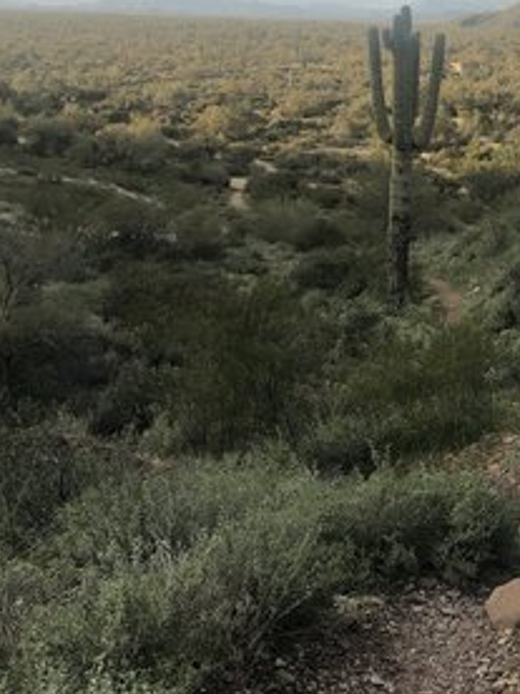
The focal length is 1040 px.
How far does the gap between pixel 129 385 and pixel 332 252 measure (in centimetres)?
1271

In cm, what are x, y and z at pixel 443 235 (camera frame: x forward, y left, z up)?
(2953, -528, 322)

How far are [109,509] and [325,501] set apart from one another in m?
1.63

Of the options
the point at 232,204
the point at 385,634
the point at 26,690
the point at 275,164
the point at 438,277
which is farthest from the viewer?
the point at 275,164

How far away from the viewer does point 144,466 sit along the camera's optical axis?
36.5ft

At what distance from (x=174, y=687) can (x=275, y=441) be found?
6.00 m

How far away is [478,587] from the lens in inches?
267

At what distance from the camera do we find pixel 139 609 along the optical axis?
5410 millimetres

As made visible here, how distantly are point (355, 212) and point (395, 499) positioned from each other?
1042 inches

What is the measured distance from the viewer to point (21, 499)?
9091mm

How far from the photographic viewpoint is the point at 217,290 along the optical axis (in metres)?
20.7

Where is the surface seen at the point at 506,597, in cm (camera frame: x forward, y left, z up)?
(632, -149, -151)

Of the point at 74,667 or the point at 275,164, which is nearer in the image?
the point at 74,667

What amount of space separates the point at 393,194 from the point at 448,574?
1453 cm

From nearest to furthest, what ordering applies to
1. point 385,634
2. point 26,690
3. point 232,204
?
1. point 26,690
2. point 385,634
3. point 232,204

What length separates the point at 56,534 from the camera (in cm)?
786

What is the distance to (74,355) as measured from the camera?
1570cm

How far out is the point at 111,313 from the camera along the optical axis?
19020 mm

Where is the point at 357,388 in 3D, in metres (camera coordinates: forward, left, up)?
(11.45, -1.08, -0.45)

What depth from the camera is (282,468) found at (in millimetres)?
9228

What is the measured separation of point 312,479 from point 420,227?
2349 cm

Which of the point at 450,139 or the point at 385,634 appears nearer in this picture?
the point at 385,634

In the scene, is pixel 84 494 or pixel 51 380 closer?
pixel 84 494
